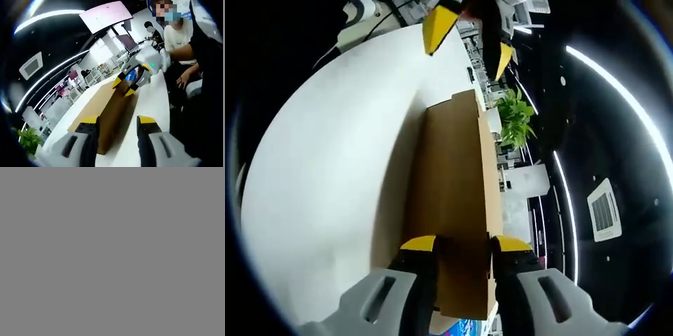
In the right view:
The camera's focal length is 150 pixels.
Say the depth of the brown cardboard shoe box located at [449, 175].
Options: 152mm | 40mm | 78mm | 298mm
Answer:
152mm
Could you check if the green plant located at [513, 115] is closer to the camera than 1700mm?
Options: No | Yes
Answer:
Yes
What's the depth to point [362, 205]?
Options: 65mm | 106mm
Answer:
106mm
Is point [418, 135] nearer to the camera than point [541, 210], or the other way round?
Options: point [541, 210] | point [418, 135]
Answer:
point [418, 135]
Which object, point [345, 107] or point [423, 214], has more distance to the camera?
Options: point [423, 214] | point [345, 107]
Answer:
point [423, 214]
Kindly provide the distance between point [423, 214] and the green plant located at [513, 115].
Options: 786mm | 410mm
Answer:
786mm
